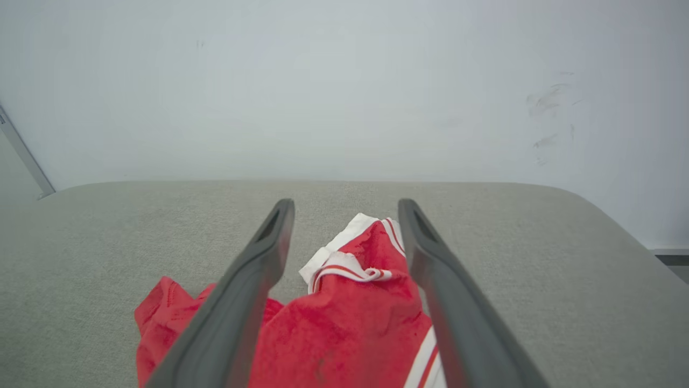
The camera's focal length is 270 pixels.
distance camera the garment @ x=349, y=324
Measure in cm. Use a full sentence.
The estimated depth of the garment @ x=349, y=324 from the camera is 17.3 cm.
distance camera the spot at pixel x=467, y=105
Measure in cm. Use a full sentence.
The estimated depth of the spot at pixel x=467, y=105 from the camera is 54.9 cm.
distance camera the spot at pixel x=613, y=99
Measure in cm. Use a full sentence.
The estimated depth of the spot at pixel x=613, y=99 from the camera is 50.3 cm.
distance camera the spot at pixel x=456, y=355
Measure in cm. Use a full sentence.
The estimated depth of the spot at pixel x=456, y=355 from the camera is 6.0 cm.
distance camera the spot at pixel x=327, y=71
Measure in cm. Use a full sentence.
The estimated depth of the spot at pixel x=327, y=71 from the camera is 55.2 cm.
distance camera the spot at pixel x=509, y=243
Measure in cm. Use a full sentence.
The estimated depth of the spot at pixel x=509, y=243 from the camera is 32.0 cm.
